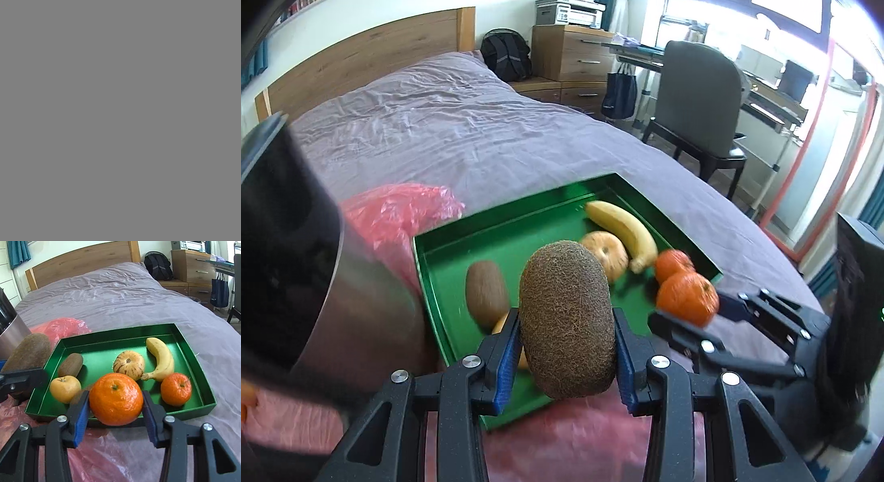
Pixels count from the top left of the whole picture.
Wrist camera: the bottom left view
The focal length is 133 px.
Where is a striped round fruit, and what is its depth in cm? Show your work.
Position in the image: (129, 364)
Edges: (116, 358), (144, 369)
Apparent span = √((144 - 116)² + (369 - 358)²) = 30 px
True span ≈ 5.0 cm
Distance from the camera = focal length · true span / apparent span = 133 · 5.0 / 30 = 22.2 cm
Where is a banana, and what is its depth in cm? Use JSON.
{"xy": [161, 358], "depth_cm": 21.6}
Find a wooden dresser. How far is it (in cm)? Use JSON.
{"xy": [190, 266], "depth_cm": 104.8}
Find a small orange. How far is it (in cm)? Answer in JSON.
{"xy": [176, 388], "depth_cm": 16.2}
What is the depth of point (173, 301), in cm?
49.2
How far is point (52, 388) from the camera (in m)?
0.198
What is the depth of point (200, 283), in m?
1.168
